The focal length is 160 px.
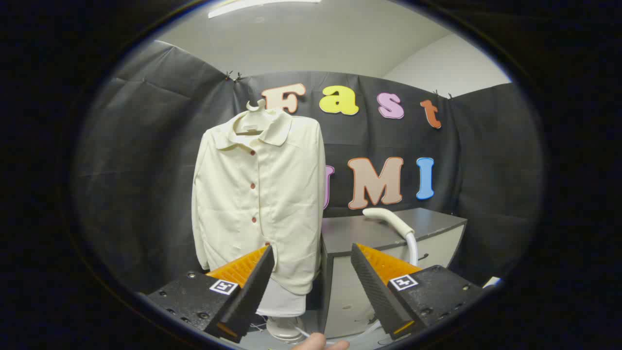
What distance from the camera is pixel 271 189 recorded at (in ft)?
1.272

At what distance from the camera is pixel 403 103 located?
31.29 inches

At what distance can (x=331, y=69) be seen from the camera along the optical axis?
4.720 feet

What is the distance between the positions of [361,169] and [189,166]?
86.5 centimetres

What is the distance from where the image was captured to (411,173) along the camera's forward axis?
807 millimetres

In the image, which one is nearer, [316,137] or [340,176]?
[316,137]

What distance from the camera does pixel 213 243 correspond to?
0.358 meters

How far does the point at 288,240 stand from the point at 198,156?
413 mm

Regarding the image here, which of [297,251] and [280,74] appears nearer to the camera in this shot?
[297,251]

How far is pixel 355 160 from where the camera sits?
80.4 centimetres

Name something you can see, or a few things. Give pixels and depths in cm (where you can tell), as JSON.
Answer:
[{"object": "hanger", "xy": [252, 111]}, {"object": "cream shirt", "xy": [260, 194], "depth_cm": 38.4}, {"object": "grey cabinet", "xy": [437, 221], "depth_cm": 39.6}]

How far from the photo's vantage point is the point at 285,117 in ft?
1.377

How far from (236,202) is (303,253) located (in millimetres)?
238

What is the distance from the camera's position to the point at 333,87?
799mm

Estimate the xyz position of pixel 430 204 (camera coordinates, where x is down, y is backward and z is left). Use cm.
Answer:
(19.0, -81.0, -75.7)

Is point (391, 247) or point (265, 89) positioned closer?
point (391, 247)

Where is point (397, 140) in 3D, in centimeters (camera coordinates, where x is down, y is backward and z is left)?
(-26.1, -80.2, -47.8)

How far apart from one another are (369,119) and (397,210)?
63.1 cm
